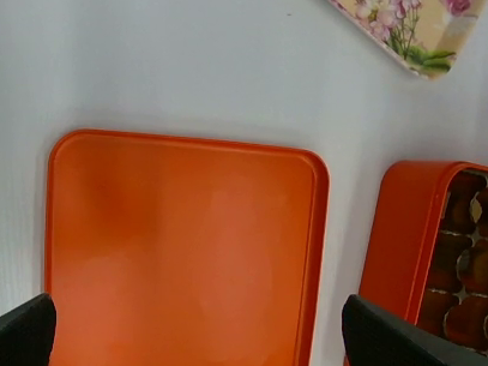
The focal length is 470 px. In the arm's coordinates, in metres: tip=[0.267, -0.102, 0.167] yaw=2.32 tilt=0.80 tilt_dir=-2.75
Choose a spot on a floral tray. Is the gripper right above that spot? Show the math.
Floral tray: pixel (419, 6)
Spot straight below the gripper: (115, 245)
Error right in the picture ≈ 0.218 m
Error up in the picture ≈ 0.165 m
Picture right, in the arm's axes = (cos(yaw), sin(yaw)) = (cos(2.32), sin(2.32)) = (-0.681, 0.732)
Picture up, in the arm's axes = (-sin(yaw), cos(yaw)) = (-0.732, -0.681)
Move = error right * picture right + error up * picture up = 0.218 * (-0.681, 0.732) + 0.165 * (-0.732, -0.681) = (-0.269, 0.047) m
Goal = tip + move = (0.267, -0.102) + (-0.269, 0.047) = (-0.002, -0.055) m
Length of the move = sqrt((-0.269)^2 + 0.047^2) = 0.273 m
Lined up (within 0.02 m)? 0.273 >= 0.02, so no
